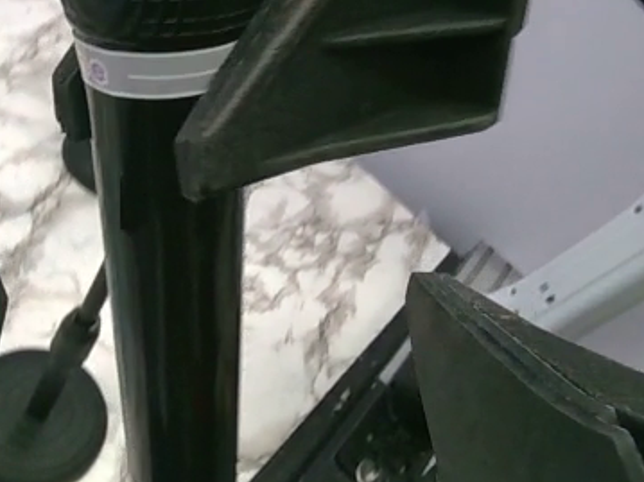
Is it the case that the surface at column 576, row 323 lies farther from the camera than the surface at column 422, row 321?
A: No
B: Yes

B: Yes

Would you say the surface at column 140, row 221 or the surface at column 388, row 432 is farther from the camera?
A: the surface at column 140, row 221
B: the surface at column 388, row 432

B: the surface at column 388, row 432

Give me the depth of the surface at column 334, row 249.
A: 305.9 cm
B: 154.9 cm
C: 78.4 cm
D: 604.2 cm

C: 78.4 cm

